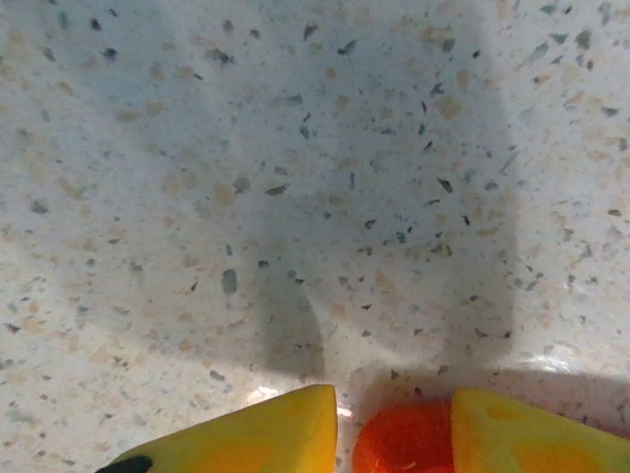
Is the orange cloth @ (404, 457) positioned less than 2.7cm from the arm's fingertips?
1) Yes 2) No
1)
